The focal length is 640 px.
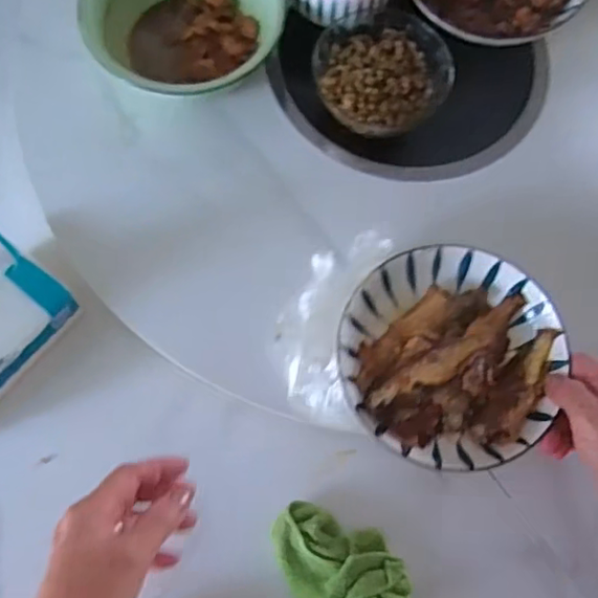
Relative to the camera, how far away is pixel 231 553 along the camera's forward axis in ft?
1.694

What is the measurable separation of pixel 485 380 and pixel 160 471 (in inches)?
10.16

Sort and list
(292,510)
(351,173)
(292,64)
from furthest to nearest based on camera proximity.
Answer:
(292,64) > (351,173) > (292,510)

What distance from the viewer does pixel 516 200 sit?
0.630m

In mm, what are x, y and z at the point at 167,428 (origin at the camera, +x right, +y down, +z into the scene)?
(-114, 113, 541)

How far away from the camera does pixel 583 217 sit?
61.2 centimetres

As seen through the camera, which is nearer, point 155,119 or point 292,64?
point 155,119

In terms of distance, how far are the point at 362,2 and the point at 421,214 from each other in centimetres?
19.1

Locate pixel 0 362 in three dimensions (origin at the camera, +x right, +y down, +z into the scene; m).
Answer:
(-0.235, 0.051, 0.502)

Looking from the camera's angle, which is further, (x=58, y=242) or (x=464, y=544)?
(x=58, y=242)

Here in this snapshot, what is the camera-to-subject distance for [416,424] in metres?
0.489

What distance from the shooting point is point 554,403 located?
0.483 metres

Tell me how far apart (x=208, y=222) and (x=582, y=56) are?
1.272 ft

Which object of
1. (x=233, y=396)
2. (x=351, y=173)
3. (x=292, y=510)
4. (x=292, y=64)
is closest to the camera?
(x=292, y=510)

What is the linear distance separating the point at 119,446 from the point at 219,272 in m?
0.175

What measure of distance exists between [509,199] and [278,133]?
0.228 metres

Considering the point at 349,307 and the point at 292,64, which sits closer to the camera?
the point at 349,307

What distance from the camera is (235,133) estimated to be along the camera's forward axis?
2.031 feet

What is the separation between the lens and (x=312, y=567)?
48.1 centimetres

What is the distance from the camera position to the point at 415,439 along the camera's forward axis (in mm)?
483

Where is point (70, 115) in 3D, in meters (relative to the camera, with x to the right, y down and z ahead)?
(-0.211, -0.165, 0.624)

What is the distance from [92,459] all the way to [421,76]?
441 millimetres

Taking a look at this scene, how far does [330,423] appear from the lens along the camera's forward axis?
0.499 metres
